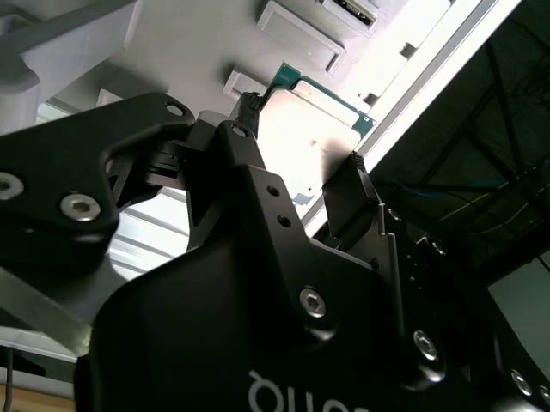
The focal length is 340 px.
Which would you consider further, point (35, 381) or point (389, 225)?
point (35, 381)

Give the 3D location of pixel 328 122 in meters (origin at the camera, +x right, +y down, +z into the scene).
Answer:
(0.023, -0.034, 0.141)

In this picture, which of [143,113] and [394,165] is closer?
[143,113]

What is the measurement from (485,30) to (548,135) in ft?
4.117

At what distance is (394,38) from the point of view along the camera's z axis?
228 millimetres

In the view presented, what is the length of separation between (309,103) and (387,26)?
0.130 meters

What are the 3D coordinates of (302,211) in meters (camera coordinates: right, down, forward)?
(0.028, 0.006, 0.323)

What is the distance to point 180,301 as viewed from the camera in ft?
0.208

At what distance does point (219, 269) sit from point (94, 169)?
3.4 centimetres

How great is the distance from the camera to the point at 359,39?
0.722ft

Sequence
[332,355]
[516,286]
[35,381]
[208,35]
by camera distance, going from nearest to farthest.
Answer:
[332,355]
[208,35]
[35,381]
[516,286]

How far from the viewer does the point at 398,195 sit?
130.2 cm

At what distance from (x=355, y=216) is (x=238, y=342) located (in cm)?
8.8

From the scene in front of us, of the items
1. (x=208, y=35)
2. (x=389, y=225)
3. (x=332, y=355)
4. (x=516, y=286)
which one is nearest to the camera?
(x=332, y=355)

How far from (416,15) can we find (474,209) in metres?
1.350

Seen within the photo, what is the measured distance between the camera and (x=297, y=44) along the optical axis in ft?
0.702

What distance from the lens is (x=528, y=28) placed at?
0.962 metres

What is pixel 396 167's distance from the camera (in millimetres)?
1238

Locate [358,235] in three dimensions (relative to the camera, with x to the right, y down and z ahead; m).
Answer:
(0.033, 0.012, 0.133)

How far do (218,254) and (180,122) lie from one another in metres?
0.048

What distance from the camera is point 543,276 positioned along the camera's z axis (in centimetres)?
103.6

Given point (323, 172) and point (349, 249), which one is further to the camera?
point (323, 172)

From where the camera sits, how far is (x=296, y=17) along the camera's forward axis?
20.5 cm
